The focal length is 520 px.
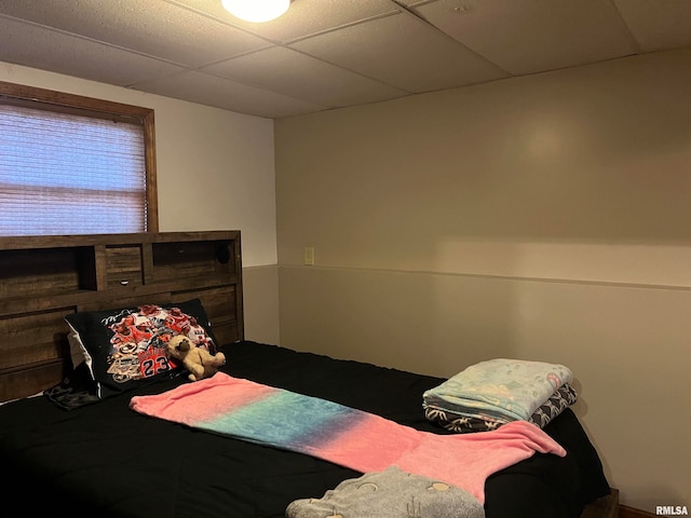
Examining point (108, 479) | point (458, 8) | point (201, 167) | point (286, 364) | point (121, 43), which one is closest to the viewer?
point (108, 479)

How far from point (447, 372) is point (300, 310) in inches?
43.6

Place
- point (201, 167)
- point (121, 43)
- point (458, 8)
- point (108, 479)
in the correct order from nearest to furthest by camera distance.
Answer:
1. point (108, 479)
2. point (458, 8)
3. point (121, 43)
4. point (201, 167)

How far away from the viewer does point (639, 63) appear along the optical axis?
7.66 feet

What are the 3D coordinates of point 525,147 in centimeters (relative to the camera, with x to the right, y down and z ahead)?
(92, -57, 267)

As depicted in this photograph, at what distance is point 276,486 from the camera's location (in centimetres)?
144

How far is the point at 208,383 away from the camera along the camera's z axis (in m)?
2.23

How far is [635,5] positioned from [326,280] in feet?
7.24

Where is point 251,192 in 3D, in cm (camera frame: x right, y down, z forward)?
(-64, -45, 353)

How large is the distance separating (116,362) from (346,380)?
981mm

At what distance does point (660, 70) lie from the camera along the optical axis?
229cm

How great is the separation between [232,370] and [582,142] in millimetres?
1999

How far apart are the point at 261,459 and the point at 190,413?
0.46 m

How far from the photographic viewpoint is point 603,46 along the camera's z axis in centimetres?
220

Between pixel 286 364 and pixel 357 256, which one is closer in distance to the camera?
pixel 286 364

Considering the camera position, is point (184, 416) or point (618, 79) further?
point (618, 79)

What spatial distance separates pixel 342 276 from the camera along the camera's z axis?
3318mm

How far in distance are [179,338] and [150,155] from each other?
3.61 ft

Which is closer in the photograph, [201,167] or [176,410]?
[176,410]

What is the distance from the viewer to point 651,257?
237 centimetres

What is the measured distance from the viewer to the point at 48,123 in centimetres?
247

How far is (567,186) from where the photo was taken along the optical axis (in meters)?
2.56

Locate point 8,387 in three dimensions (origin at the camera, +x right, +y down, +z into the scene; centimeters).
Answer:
(-141, 54, 218)
